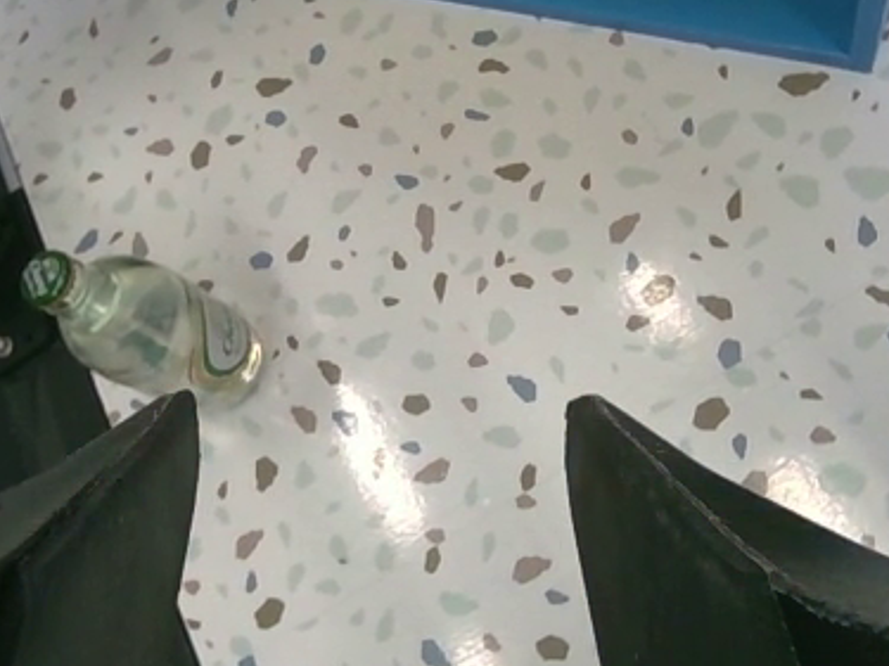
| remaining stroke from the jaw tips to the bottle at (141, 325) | 7.9 inches |
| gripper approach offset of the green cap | 7.8 inches |
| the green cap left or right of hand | left |
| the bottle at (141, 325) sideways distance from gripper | 4.7 inches to the left |
